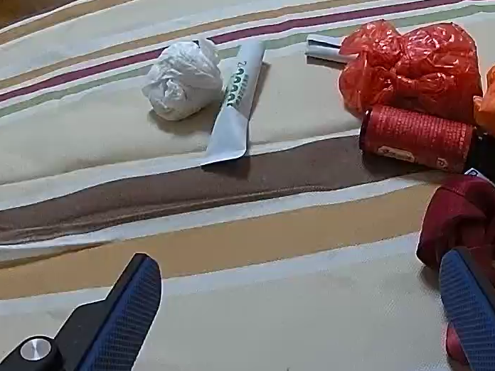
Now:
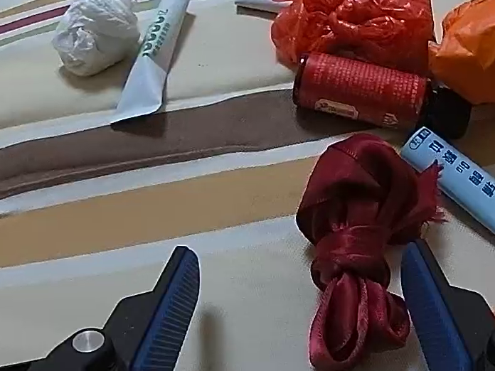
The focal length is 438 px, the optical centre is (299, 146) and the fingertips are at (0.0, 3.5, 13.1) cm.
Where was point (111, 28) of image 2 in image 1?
[198, 80]
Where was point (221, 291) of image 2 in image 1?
[288, 309]
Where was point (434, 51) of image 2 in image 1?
[478, 105]
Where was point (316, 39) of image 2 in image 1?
[379, 92]
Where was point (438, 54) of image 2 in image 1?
[481, 108]
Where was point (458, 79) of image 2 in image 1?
out of view
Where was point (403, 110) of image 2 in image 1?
[453, 155]
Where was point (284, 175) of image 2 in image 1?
[353, 212]
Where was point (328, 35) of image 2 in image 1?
[388, 89]
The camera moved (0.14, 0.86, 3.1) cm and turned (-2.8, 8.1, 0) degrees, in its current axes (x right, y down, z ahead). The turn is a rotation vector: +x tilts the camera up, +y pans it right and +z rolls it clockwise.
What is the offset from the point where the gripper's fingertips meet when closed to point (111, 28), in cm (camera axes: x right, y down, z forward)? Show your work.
Match in image 1: (198, 80)
Lens distortion: too large to triangulate
Depth by eye ~ 18.0 cm
Right of the camera ~ -8.5 cm
Down from the camera ~ -5.3 cm
Offset = (right, down, depth) - fingertips = (-8.5, -5.3, 18.0) - (0.0, 3.5, 13.1) = (-8.5, -8.8, 4.9) cm
Between the fingers? no
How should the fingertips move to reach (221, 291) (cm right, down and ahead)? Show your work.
Match in image 1: (288, 309)
Lens distortion: too large to triangulate
Depth by eye ~ 13.2 cm
Right of the camera ~ -2.5 cm
Down from the camera ~ 4.6 cm
Offset = (right, down, depth) - fingertips = (-2.5, 4.6, 13.2) - (0.0, 3.5, 13.1) = (-2.5, 1.1, 0.1) cm
Between the fingers? maybe
